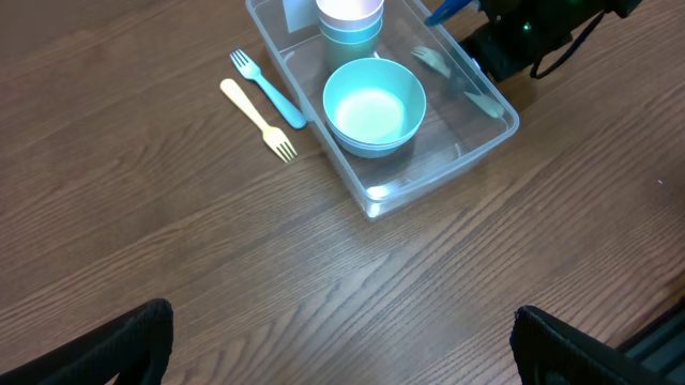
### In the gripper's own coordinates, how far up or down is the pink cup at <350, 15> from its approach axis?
81 millimetres up

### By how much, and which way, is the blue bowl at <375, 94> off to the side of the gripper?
41 millimetres right

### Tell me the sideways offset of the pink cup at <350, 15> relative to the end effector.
7 millimetres right

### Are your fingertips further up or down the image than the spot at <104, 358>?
up

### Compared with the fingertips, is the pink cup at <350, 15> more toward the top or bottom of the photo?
top

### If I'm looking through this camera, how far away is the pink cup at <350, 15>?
377 millimetres

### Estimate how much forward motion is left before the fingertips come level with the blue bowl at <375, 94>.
395 millimetres

